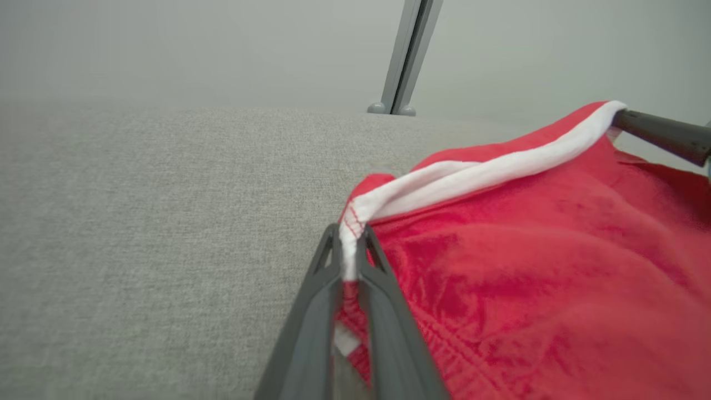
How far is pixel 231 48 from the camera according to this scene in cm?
47.6

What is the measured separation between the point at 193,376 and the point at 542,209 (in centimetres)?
19.1

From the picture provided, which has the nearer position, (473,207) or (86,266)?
(86,266)

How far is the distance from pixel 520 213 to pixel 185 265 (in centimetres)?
17.7

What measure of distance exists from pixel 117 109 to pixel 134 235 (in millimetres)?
160

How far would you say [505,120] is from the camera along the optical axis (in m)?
0.671

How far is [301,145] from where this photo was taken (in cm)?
20.5

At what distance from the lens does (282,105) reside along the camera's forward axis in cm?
56.8

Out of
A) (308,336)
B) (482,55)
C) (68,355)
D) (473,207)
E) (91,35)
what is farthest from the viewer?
(482,55)

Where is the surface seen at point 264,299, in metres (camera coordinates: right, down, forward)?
(-0.038, 0.036, 0.112)

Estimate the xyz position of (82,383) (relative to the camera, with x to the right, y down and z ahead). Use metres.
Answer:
(-0.089, 0.056, 0.083)

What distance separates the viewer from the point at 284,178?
17.1 cm

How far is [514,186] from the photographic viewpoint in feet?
0.559

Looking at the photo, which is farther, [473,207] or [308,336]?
[473,207]

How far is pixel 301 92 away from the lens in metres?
0.554

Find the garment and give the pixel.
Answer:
(527,266)

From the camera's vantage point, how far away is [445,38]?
517 millimetres

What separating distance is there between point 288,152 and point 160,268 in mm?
110
